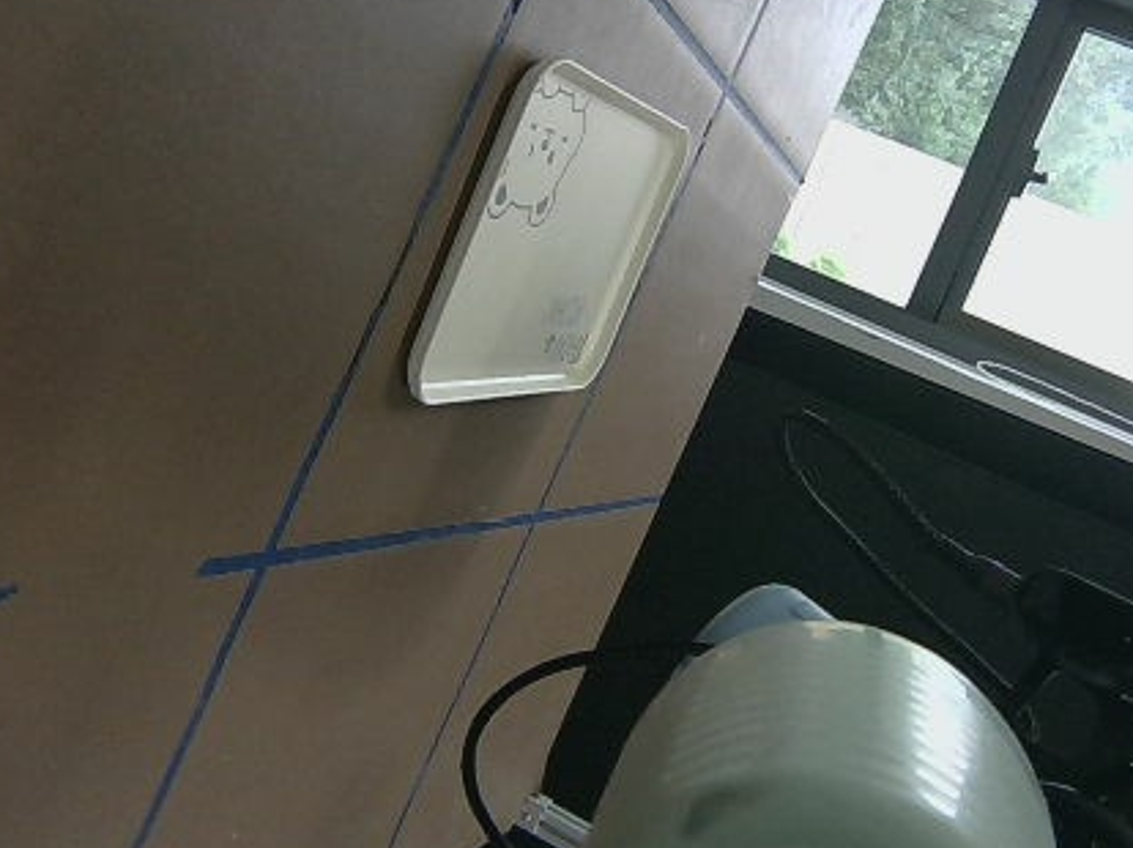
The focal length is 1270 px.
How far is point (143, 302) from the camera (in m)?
0.505
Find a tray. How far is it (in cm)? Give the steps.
Pixel: (578, 184)
Edge pixels: (489, 397), (617, 89)
Apparent span = √((617 - 489)² + (397 - 89)²) = 334 px
Real span ≈ 22.3 cm
Distance from the camera = focal length × real span / apparent span = 1270 × 22.3 / 334 = 84.8 cm
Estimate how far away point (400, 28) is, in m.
0.594
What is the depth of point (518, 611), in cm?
112.2
